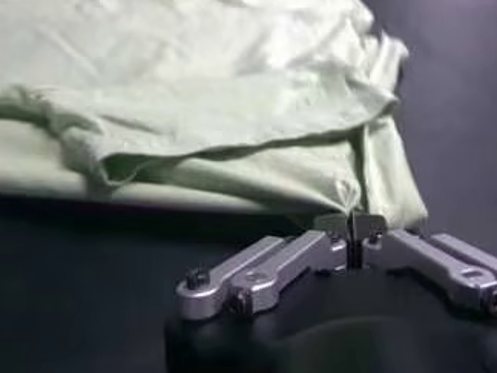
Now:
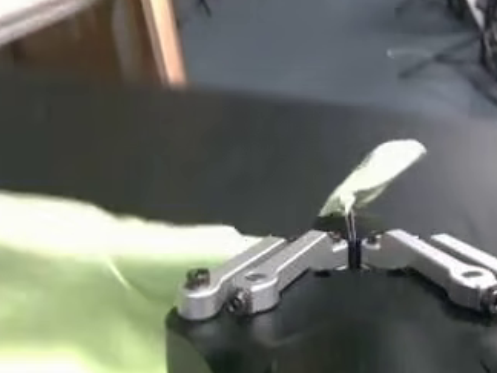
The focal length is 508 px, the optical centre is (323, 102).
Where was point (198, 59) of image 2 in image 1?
out of view
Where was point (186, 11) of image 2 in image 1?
out of view
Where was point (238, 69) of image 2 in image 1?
hidden
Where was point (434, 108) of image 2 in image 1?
hidden
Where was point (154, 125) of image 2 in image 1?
out of view
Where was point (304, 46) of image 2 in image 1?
out of view
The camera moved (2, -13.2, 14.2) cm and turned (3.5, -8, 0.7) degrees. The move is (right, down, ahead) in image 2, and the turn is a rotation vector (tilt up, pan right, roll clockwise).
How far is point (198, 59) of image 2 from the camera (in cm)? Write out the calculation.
Match in image 1: out of view, so can't triangulate
Depth ≈ 267.1 cm
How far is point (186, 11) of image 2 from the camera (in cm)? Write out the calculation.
Match in image 1: out of view, so can't triangulate
Depth ≈ 336.6 cm
